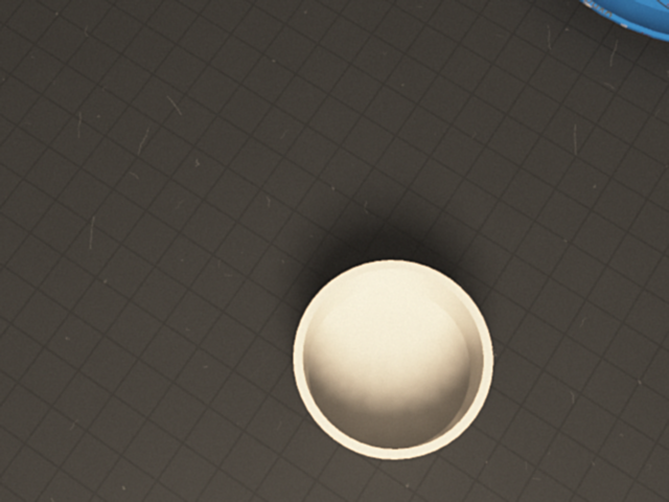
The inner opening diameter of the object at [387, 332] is 8.4cm.
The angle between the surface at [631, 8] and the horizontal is 20 degrees.
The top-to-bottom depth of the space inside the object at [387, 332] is 3.4cm.
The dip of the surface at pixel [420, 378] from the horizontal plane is 0 degrees.
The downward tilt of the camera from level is 75 degrees.
